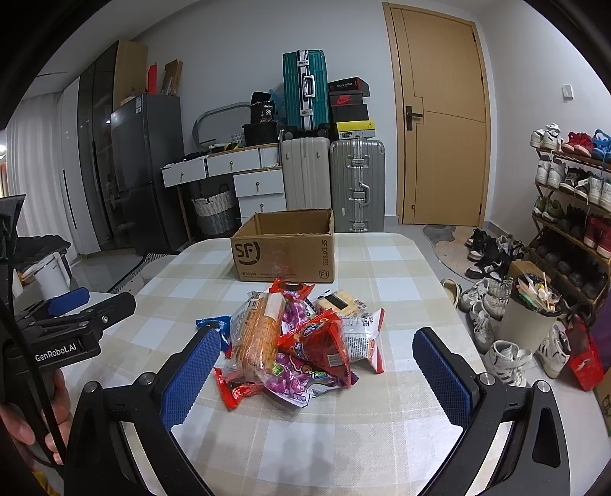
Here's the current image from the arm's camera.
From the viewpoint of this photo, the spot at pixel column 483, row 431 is 3.9 cm away.
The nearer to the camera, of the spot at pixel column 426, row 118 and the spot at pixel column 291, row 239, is the spot at pixel column 291, row 239.
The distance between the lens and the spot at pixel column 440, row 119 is 154.2 cm.
